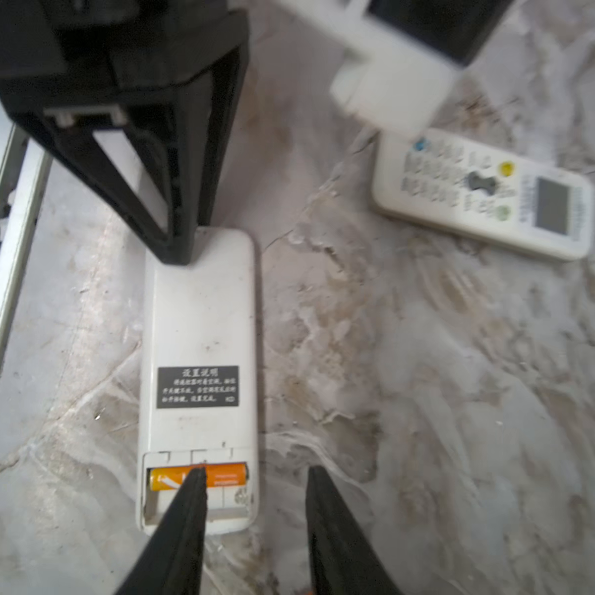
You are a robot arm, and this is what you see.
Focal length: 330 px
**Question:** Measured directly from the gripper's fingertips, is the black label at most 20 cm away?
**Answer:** Yes

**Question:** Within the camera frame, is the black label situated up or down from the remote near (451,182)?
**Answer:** Down

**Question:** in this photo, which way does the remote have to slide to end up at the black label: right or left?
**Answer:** Left

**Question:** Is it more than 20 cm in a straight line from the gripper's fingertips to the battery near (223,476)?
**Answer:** No

